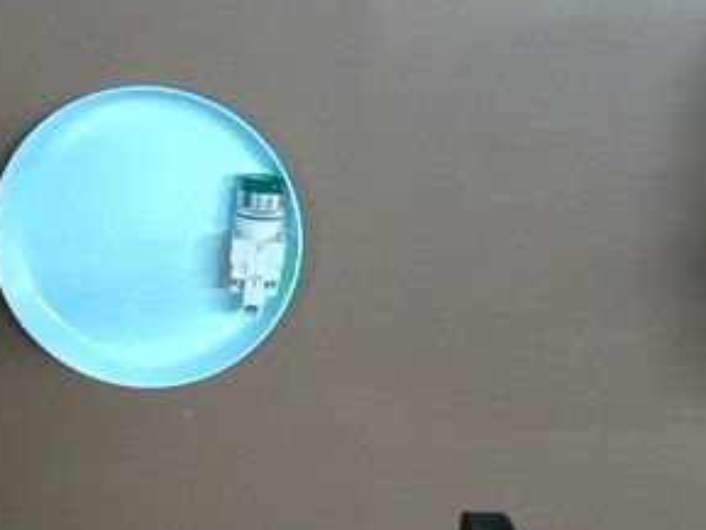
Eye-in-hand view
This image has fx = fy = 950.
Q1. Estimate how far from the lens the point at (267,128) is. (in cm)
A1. 55.8 cm.

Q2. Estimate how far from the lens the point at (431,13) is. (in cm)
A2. 54.9 cm.

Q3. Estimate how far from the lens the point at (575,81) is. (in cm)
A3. 57.0 cm.

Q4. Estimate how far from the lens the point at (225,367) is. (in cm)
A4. 57.7 cm.

